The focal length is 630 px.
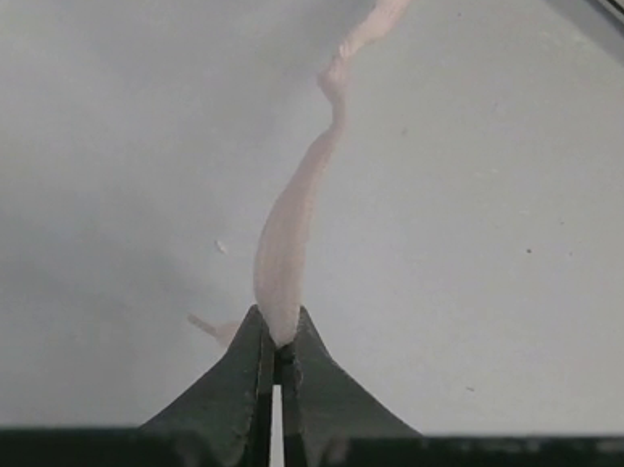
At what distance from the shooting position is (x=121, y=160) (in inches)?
7.98

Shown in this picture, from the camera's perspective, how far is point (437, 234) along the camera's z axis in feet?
0.688

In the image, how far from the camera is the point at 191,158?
0.665 ft

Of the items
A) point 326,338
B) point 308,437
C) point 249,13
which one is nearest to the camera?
point 308,437

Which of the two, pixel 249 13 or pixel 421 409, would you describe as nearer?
pixel 249 13

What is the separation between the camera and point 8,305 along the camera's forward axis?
0.213 metres

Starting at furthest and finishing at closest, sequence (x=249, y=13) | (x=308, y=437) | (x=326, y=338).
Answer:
1. (x=326, y=338)
2. (x=249, y=13)
3. (x=308, y=437)

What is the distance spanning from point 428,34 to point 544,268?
86mm

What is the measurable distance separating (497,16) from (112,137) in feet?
0.413

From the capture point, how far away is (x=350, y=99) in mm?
200

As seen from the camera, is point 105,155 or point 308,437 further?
point 105,155

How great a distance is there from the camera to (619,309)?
21.7cm

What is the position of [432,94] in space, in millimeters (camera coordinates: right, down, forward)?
(38, -44, 200)

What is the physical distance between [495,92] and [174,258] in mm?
116

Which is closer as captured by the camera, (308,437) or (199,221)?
(308,437)

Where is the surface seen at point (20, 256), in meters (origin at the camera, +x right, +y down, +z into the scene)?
(-0.099, 0.008, 0.209)

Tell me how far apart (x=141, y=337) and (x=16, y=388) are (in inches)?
1.99

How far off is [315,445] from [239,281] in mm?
144

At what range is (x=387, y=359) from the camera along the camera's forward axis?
219mm

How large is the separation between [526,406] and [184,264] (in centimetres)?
13.0

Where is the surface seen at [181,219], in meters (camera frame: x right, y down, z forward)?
(-0.043, -0.004, 0.207)

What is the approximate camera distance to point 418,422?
22.5cm

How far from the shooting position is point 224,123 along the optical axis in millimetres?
201
